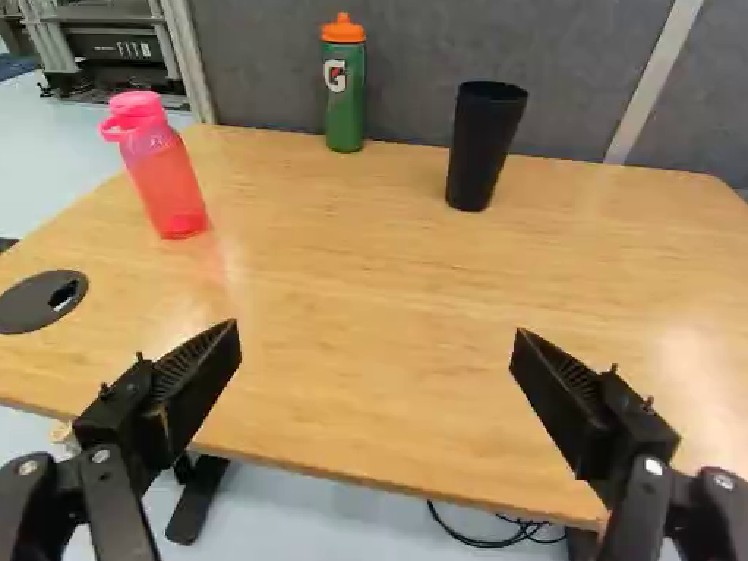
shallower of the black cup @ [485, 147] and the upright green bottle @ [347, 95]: the black cup
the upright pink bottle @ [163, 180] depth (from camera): 40 cm
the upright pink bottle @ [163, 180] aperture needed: 7 cm
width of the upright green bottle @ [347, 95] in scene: 7 cm
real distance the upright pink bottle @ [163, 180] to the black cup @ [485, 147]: 40 cm
